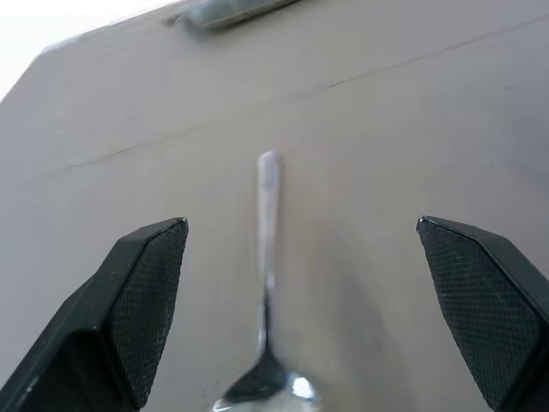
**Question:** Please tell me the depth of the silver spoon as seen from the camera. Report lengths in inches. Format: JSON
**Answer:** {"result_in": 5.8}

